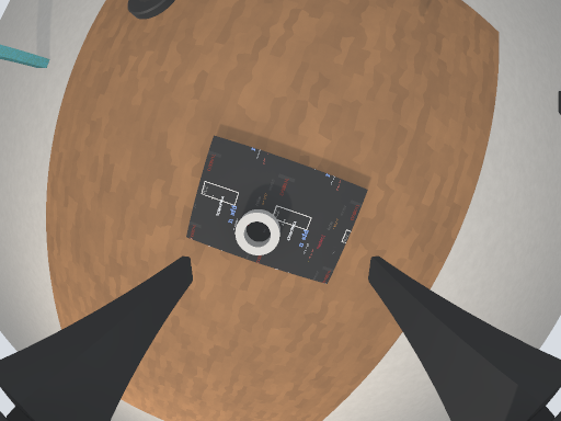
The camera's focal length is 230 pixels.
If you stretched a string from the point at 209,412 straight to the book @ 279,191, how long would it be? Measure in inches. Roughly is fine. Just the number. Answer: 22
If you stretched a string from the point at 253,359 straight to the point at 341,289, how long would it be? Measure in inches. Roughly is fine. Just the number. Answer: 8
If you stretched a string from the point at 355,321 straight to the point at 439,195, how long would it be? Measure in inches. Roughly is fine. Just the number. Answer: 9
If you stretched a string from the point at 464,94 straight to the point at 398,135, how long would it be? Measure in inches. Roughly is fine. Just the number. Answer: 6
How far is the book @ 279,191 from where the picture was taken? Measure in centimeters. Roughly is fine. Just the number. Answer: 28
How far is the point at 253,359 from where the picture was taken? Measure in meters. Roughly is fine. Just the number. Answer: 0.35
